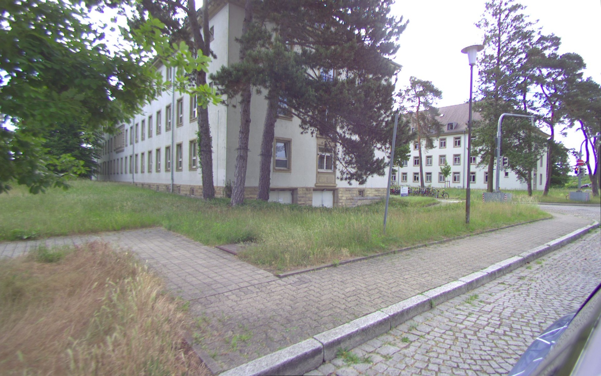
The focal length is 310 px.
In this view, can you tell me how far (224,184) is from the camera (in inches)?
724

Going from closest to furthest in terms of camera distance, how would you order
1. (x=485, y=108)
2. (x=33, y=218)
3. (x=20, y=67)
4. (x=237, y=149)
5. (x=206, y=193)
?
(x=20, y=67) → (x=33, y=218) → (x=237, y=149) → (x=206, y=193) → (x=485, y=108)

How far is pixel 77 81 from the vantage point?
3132mm

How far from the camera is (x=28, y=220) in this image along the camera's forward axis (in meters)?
7.86

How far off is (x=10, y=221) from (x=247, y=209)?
20.4ft

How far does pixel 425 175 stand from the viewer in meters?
68.2

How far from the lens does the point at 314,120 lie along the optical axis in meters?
19.0

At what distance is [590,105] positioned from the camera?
33.1m

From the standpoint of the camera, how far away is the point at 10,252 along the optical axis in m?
5.92

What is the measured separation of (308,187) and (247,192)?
499cm

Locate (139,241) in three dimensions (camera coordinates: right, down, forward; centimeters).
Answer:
(-356, 124, 707)

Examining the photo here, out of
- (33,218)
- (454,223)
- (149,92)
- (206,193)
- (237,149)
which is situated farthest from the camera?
(206,193)

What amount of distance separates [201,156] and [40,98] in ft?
38.2

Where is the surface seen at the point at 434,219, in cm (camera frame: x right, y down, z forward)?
(424, 102, 953)

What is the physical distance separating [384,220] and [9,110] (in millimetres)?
7657

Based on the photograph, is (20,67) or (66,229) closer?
(20,67)

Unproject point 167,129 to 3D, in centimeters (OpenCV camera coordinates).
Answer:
(-1113, -458, 2684)

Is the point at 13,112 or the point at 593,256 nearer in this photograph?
the point at 13,112

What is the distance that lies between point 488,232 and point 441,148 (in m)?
62.2

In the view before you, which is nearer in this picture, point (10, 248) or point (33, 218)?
point (10, 248)

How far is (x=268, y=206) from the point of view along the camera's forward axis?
11.7m

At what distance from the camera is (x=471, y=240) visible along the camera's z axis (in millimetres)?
7771

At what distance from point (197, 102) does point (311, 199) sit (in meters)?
19.1
